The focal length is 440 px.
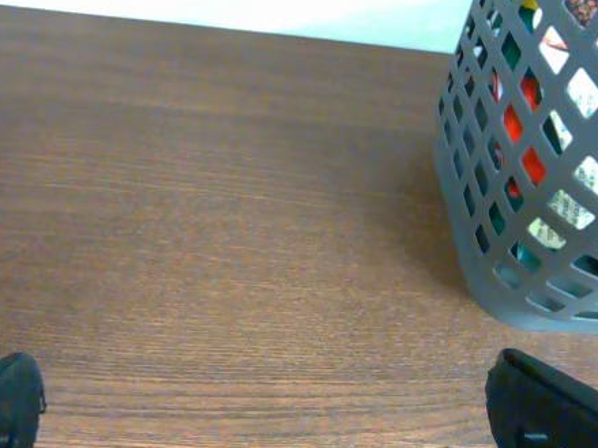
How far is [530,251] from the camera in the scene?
0.821 feet

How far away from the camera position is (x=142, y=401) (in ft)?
0.81

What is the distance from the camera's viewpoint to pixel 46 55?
0.42m

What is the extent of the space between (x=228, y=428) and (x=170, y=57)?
36.0 cm

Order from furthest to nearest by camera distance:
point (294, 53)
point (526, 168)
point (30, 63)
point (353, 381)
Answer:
1. point (294, 53)
2. point (30, 63)
3. point (353, 381)
4. point (526, 168)

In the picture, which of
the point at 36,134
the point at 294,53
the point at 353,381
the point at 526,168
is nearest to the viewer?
the point at 526,168

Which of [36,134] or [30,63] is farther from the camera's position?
[30,63]

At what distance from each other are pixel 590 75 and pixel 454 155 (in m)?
0.16

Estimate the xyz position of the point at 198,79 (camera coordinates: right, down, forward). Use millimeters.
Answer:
(-100, -142, 430)

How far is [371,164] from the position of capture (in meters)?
0.39

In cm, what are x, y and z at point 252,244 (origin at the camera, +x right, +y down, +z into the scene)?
(-3.4, 1.5, 32.2)

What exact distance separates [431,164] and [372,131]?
6.1cm

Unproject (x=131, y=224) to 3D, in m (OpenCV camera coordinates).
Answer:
(-0.123, 0.000, 0.317)

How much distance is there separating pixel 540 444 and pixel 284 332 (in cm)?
21.2

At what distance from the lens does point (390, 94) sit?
1.497 feet

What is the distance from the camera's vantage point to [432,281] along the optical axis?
32.6 cm

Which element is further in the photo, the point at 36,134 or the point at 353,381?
the point at 36,134

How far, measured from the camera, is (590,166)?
0.668 ft

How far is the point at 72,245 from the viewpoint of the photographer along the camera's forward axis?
0.30 meters

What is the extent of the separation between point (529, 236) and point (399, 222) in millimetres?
118

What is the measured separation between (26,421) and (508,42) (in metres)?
0.29

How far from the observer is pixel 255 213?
339mm
